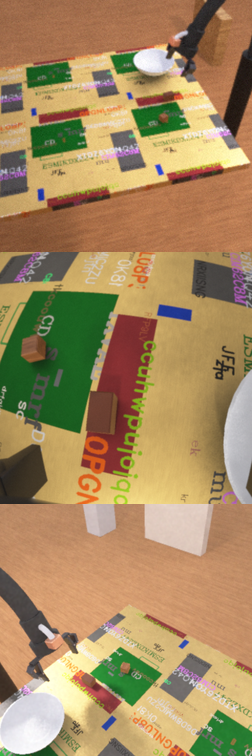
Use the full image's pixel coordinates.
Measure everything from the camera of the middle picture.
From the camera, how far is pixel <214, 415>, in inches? 7.5
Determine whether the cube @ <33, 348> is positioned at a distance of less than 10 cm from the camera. no
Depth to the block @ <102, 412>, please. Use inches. 7.0
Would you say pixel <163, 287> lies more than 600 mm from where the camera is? no
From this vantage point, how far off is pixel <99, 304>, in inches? 9.8
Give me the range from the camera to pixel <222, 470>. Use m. 0.172
